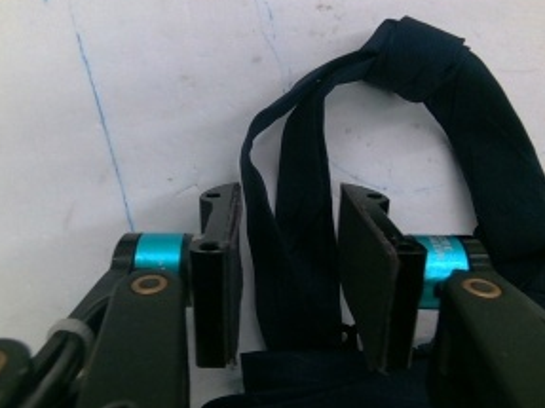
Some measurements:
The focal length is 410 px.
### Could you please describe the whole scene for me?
A black gripper with bright blue metallic parts is open over a pale surface marked with thin blue lines. A dark navy strip of fabric forms a loop, with part of it lying between the two jaws and a knot-like fold near the top right.

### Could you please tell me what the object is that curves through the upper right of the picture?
It is a dark navy strip of fabric with a knot-like fold.

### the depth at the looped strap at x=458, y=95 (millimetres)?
109 millimetres

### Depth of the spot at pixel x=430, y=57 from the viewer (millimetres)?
105 millimetres

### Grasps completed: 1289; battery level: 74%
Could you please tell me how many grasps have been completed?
1289 grasps have been completed.

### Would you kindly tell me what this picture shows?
The picture shows an open two-jawed gripper around part of a looped, dark navy strip of fabric on a whitish surface.

